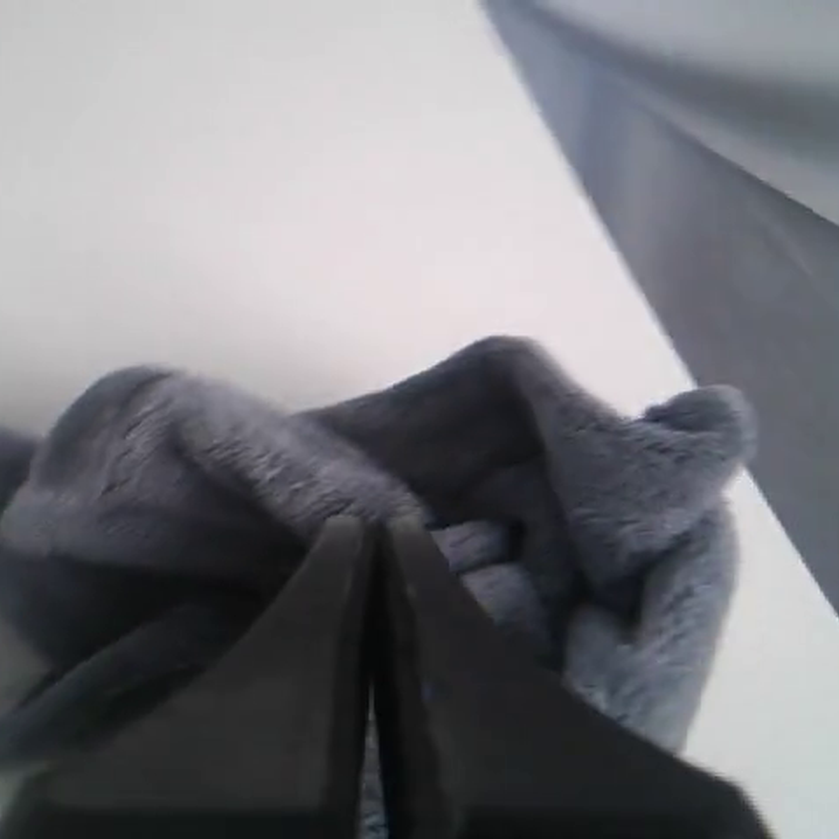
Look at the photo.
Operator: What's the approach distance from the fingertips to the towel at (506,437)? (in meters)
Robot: Still 0.133 m.
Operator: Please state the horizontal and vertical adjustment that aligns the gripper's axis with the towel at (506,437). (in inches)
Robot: Aligning the claw with the towel at (506,437) in the gripper's frame takes 1.7 in to the right and 1.2 in down.
